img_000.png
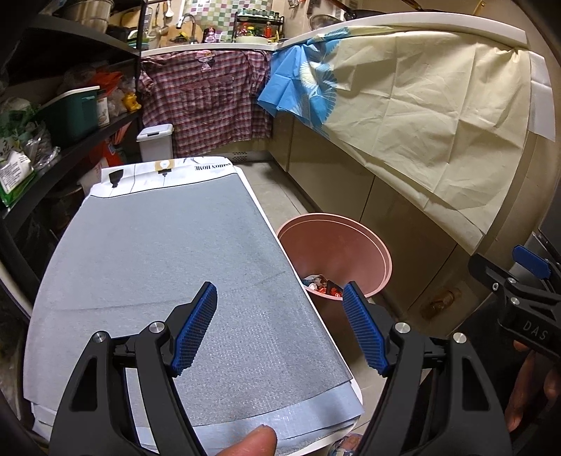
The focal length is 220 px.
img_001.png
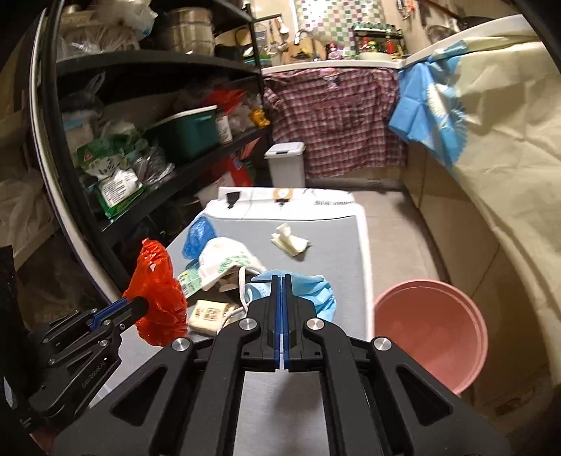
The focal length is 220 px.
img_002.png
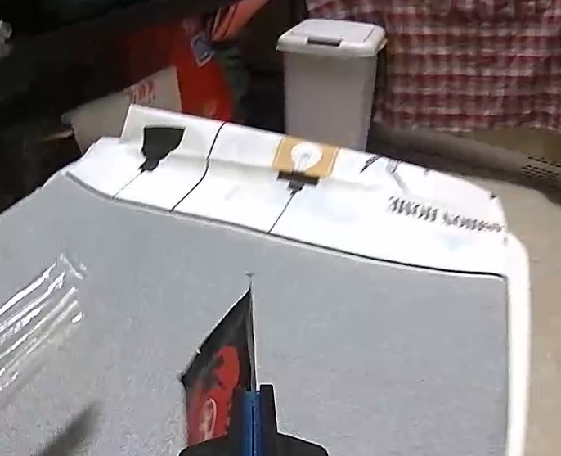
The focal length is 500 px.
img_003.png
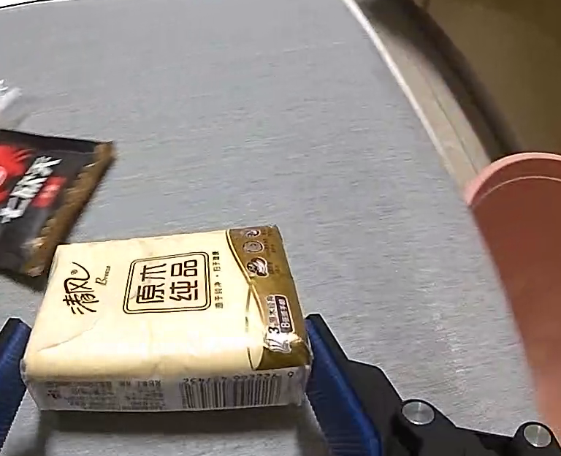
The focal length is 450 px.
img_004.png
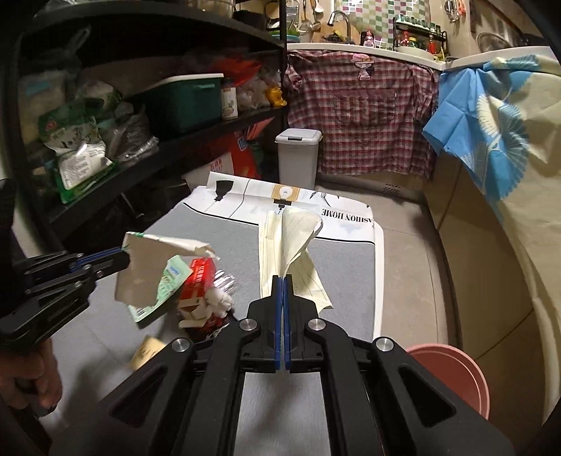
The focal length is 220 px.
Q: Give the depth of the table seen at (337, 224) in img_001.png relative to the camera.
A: 48.7 cm
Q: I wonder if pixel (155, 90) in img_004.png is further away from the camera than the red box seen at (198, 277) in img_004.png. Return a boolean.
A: True
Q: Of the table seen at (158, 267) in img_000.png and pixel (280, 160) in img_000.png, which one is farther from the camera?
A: Pixel (280, 160) in img_000.png
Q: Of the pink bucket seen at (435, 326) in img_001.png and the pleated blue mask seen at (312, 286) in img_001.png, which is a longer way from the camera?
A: The pink bucket
